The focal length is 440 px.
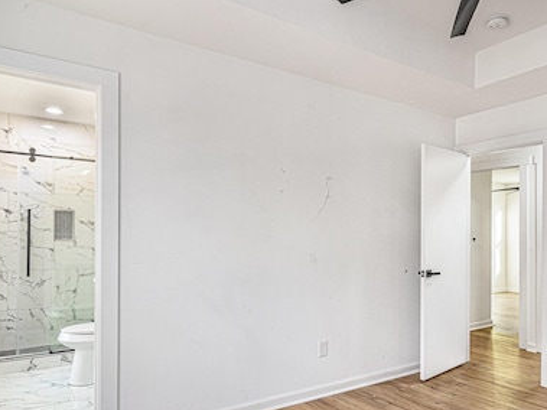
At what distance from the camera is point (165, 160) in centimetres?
279

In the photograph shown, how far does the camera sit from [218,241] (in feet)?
9.64

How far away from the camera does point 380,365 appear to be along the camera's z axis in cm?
365

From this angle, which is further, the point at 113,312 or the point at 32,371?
the point at 32,371

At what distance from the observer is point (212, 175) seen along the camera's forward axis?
2943mm

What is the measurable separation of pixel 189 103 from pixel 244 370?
70.4 inches

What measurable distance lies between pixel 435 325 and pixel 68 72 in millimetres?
3271

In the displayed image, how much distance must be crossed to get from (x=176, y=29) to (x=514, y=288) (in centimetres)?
948

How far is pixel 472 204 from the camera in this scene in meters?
5.81

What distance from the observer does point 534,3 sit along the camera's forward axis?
274 cm

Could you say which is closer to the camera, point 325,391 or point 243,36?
point 243,36

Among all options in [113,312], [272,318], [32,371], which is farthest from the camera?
[32,371]

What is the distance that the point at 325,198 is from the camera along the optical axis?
3.44 meters

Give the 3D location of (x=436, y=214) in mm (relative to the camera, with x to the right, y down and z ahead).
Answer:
(1459, 86, 3821)

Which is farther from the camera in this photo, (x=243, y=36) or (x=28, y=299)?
(x=28, y=299)

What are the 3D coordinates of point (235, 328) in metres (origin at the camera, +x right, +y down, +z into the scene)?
(-0.24, 0.83, 2.97)

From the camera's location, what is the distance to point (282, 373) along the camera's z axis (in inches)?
124

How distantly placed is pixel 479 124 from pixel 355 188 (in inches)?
59.1

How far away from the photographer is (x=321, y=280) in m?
3.38

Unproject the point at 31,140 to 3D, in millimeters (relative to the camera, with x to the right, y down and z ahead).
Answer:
(-2425, -632, 4826)

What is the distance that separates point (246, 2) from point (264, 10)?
11 cm

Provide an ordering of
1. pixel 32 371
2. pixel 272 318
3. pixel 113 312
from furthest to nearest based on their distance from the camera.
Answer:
pixel 32 371 → pixel 272 318 → pixel 113 312

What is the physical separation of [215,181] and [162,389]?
4.35ft
